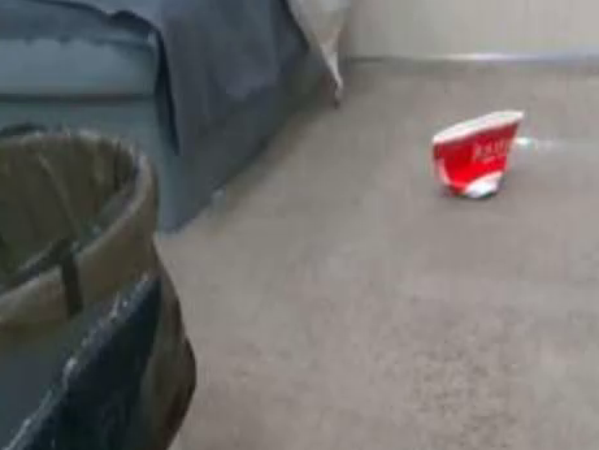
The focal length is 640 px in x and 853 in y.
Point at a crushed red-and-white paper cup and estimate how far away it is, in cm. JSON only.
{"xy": [469, 150], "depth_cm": 95.0}
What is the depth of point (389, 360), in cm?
70.0
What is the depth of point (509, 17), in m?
1.441
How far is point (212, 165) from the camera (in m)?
1.035
